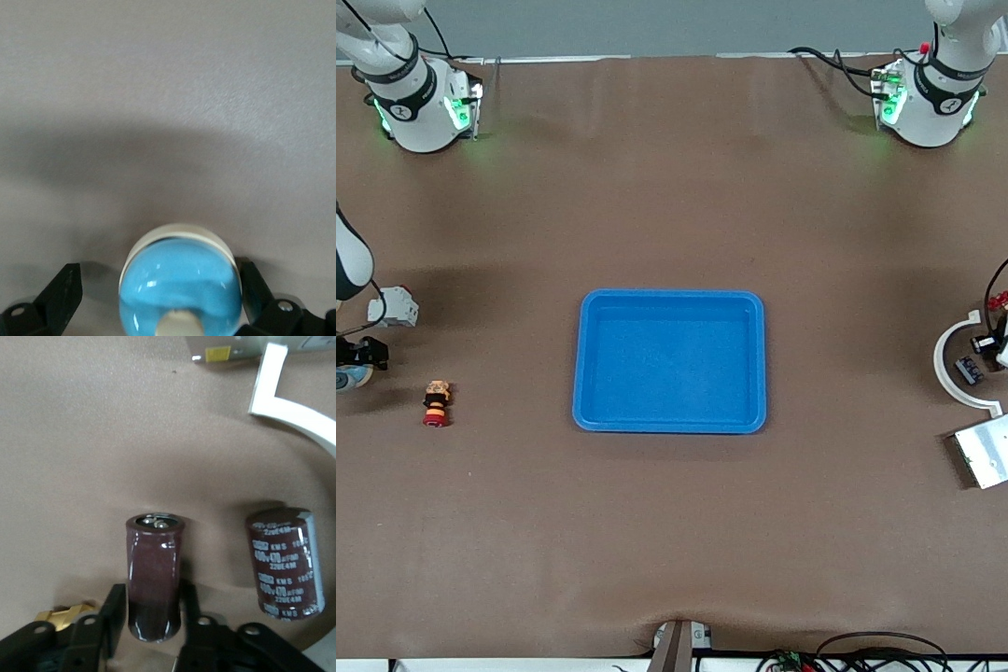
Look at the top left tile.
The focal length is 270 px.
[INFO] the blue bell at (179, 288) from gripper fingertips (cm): 4.7
